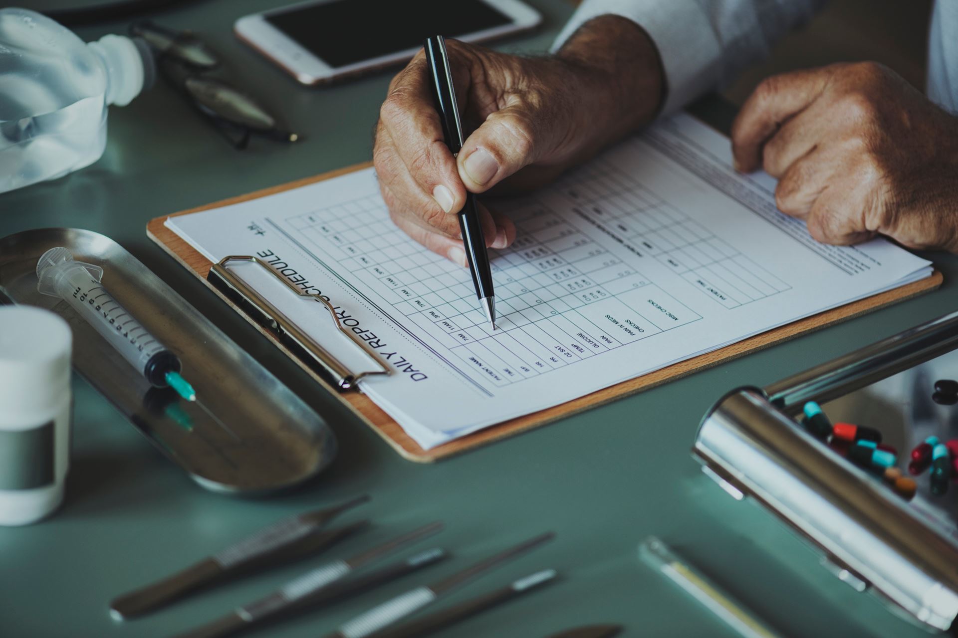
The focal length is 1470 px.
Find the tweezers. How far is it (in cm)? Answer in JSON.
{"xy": [242, 558], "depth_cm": 54.8}
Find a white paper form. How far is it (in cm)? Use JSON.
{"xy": [558, 275], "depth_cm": 72.5}
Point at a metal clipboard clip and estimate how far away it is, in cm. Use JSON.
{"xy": [289, 327], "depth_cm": 65.0}
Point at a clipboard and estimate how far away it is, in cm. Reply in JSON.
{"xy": [509, 426], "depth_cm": 62.4}
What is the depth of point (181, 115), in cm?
84.0
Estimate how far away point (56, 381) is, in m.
0.54
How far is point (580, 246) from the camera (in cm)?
75.1
